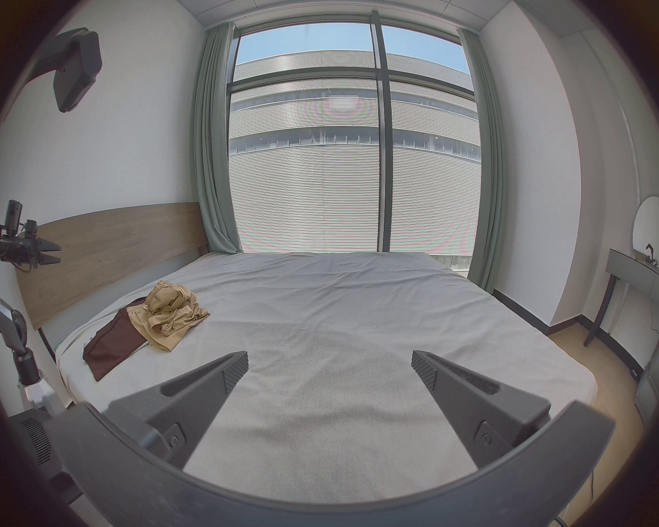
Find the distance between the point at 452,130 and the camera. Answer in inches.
It's roughly 45.9 inches from the lens.
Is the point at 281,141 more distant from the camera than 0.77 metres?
yes
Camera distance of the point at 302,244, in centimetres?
That's 157.4 centimetres.
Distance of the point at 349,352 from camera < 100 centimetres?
yes
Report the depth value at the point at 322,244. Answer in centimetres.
The point at 322,244 sits about 158.4 centimetres away.
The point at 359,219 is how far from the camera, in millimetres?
The point at 359,219 sits about 1542 millimetres away.
